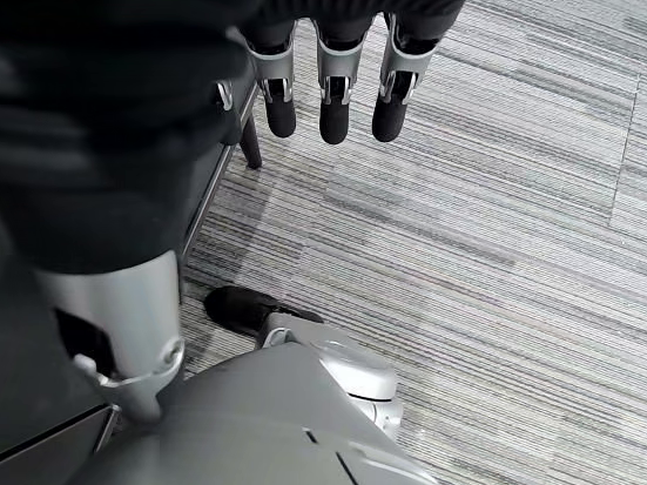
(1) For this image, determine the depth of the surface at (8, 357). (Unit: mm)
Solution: 193 mm
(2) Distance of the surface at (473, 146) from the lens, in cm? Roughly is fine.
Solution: 64 cm
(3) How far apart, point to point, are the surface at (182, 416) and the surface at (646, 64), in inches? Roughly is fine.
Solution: 36 in
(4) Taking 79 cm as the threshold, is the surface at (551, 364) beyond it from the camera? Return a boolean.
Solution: false
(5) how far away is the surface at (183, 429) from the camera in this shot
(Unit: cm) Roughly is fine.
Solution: 12 cm
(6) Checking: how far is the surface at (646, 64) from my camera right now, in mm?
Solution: 681 mm
